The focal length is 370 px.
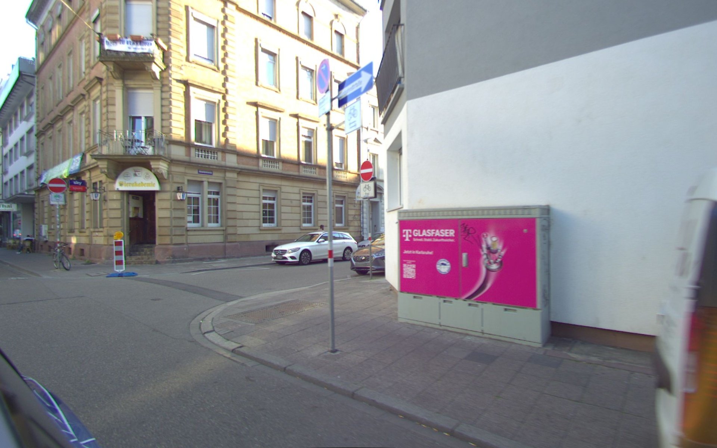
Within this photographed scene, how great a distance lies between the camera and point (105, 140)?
1611 cm

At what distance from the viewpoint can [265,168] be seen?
20.3 m

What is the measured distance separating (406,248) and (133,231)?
50.3 ft

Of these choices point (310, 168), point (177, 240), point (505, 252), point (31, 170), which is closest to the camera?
point (505, 252)

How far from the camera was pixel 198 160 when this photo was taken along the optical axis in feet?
56.7

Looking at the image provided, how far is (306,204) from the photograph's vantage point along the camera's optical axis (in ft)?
74.9

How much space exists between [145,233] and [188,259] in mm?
2916

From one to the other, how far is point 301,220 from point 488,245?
18.1 m

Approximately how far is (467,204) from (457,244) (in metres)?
0.66

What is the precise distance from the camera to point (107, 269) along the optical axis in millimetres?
14935

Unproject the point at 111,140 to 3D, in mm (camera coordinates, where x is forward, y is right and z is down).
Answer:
(16141, -10461, -3446)

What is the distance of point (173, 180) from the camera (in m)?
16.5

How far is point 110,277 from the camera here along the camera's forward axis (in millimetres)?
12893

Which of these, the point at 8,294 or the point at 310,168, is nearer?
the point at 8,294

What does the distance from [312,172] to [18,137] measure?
29.1m

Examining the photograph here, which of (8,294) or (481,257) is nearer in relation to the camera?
(481,257)

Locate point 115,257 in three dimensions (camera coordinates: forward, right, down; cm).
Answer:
(1306, -834, 117)

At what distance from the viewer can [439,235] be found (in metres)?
5.15

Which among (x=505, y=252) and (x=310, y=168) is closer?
(x=505, y=252)

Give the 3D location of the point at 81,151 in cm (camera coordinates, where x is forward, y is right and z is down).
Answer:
(1969, -1434, -367)

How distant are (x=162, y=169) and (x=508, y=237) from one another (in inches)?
606

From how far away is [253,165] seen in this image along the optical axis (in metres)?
19.8

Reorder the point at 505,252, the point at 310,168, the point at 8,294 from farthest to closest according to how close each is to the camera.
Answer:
the point at 310,168 → the point at 8,294 → the point at 505,252
